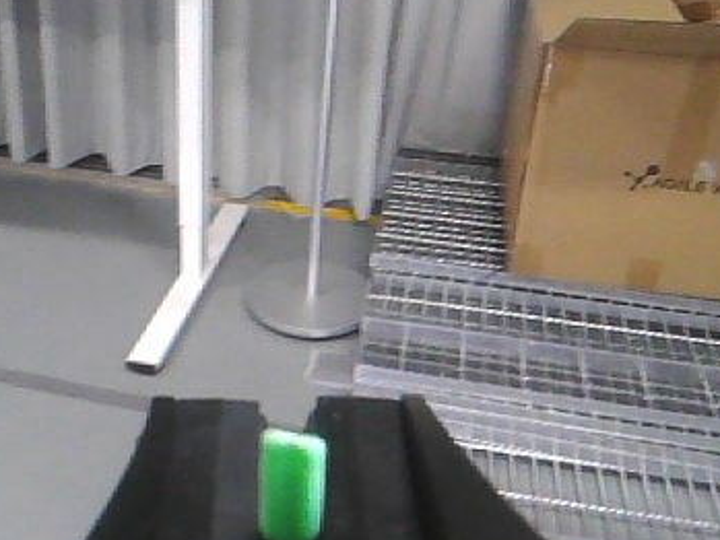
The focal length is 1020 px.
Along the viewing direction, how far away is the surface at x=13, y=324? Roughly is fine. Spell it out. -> One hundred ninety-six centimetres.
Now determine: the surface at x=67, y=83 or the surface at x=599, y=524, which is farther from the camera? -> The surface at x=67, y=83.
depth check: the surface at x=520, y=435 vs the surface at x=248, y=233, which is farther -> The surface at x=248, y=233.
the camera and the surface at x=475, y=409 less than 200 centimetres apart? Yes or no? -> Yes.
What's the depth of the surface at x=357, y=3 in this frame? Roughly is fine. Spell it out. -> Two hundred nineteen centimetres.
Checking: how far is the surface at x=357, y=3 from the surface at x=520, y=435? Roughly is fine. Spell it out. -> One hundred one centimetres.
